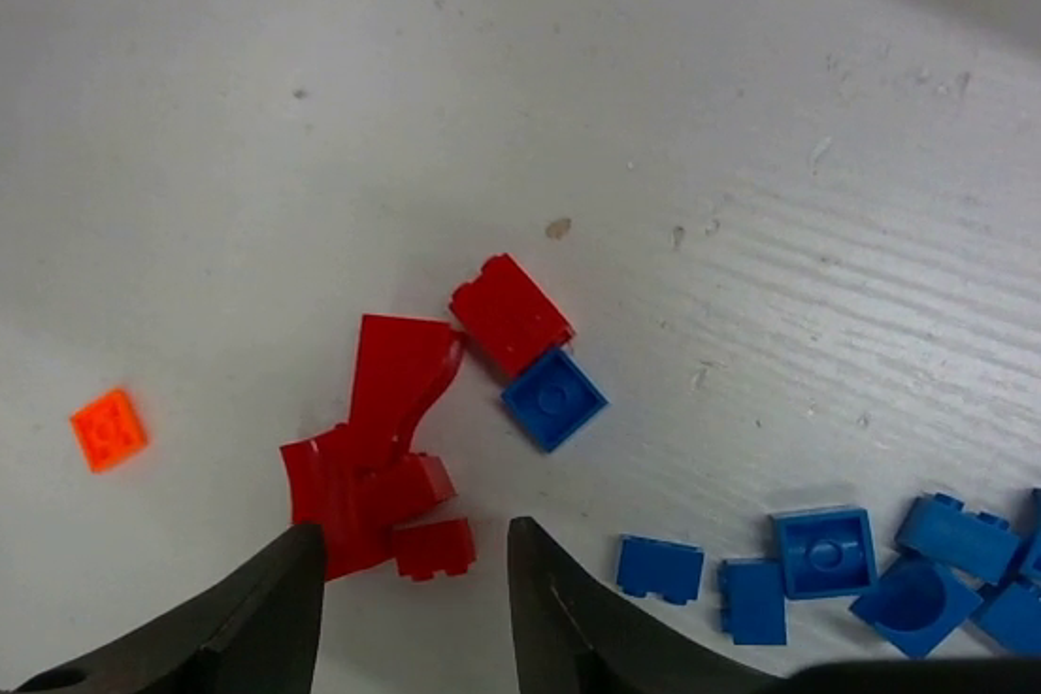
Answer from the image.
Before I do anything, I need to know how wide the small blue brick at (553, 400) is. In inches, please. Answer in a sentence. The breadth of the small blue brick at (553, 400) is about 0.6 in.
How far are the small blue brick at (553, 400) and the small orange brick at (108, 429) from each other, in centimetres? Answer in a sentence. Going straight from the small blue brick at (553, 400) to the small orange brick at (108, 429) covers 11.2 cm.
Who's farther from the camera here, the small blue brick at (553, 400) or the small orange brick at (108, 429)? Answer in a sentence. Of the small blue brick at (553, 400) and the small orange brick at (108, 429), the more distant from the viewpoint is the small orange brick.
